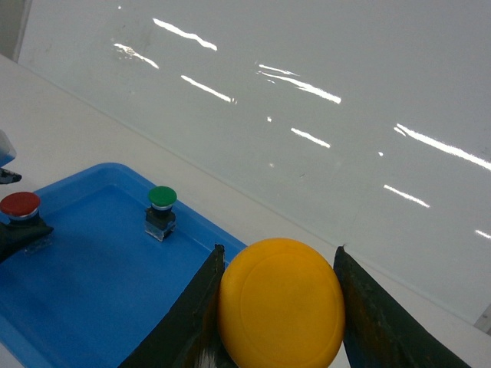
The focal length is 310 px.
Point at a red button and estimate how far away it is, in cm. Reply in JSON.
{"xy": [21, 203], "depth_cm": 34.9}
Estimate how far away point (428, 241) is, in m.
0.506
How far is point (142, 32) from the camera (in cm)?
64.4
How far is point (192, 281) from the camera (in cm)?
8.1
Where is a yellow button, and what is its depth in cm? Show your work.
Location: (281, 304)
Edge pixels: (219, 303), (343, 303)
Apparent span = 343 − 219 = 124 px
Actual span ≈ 3.3 cm
Depth = focal length × actual span ÷ apparent span = 310 × 3.3 ÷ 124 = 8.2 cm
